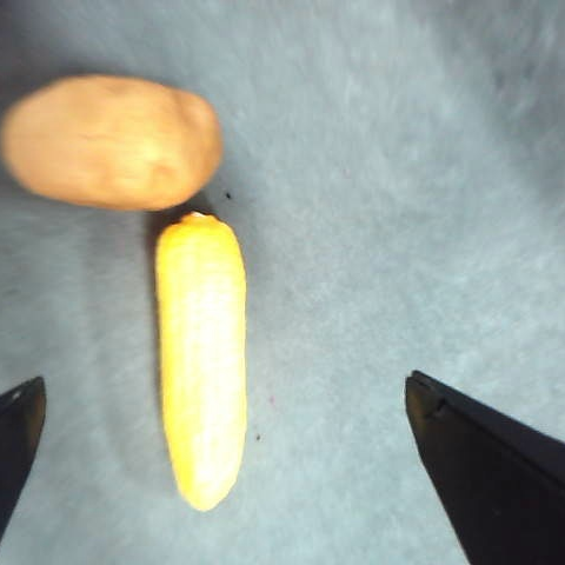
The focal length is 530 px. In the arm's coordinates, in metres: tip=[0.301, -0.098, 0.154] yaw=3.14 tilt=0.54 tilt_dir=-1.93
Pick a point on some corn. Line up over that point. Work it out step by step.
Corn: pixel (201, 354)
Spot straight below the gripper: (178, 378)
Gap right in the image ≈ 0.010 m
Gap up in the image ≈ 0.010 m
Image right, in the arm's axes = (cos(yaw), sin(yaw)) = (cos(3.14), sin(3.14)) = (-1.000, 0.002)
Image up, in the arm's axes = (-sin(yaw), cos(yaw)) = (-0.002, -1.000)
Move = gap right × image right + gap up × image up = 0.010 × (-1.000, 0.002) + 0.010 × (-0.002, -1.000) = (-0.010, -0.010) m
New position = tip + move = (0.301, -0.098) + (-0.010, -0.010) = (0.291, -0.108) m
Distance to move = √((-0.010)² + (-0.010)²) = 0.014 m
Lined up before moving (within 0.02 m)? 0.014 < 0.02, so yes
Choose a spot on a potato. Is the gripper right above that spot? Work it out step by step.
Potato: pixel (111, 141)
Spot straight below the gripper: (178, 378)
Gap right in the image ≈ -0.031 m
Gap up in the image ≈ 0.097 m
Image right, in the arm's axes = (cos(yaw), sin(yaw)) = (cos(3.14), sin(3.14)) = (-1.000, 0.002)
Image up, in the arm's axes = (-sin(yaw), cos(yaw)) = (-0.002, -1.000)
Move = gap right × image right + gap up × image up = -0.031 × (-1.000, 0.002) + 0.097 × (-0.002, -1.000) = (0.031, -0.097) m
New position = tip + move = (0.301, -0.098) + (0.031, -0.097) = (0.332, -0.195) m
Distance to move = √(0.031² + (-0.097)²) = 0.102 m
Lined up (within 0.02 m)? 0.102 ≥ 0.02, so no
